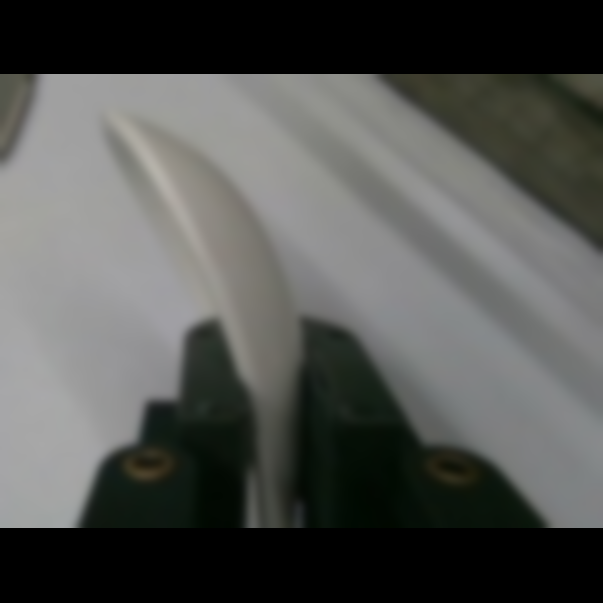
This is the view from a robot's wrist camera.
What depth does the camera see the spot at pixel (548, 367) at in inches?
Around 6 in
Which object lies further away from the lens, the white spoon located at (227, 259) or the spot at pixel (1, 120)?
The spot at pixel (1, 120)
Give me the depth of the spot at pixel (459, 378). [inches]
Around 5 in
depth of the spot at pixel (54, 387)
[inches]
Around 5 in
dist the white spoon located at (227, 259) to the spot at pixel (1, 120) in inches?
Around 5 in
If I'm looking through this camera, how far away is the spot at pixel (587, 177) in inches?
Around 6 in
